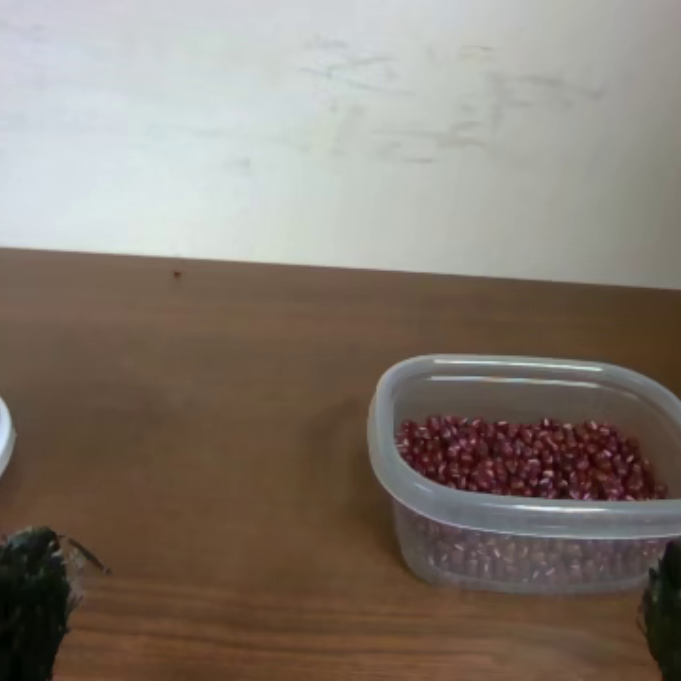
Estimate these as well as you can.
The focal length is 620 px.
Operator: In a selfie-style mirrored version of this photo, is the bowl seen at (515, 545) on the right side?
Robot: No
Operator: If the image were mistakenly rotated a full 360 degrees, which side of centre would the bowl seen at (515, 545) land on, left or right?
Robot: Right
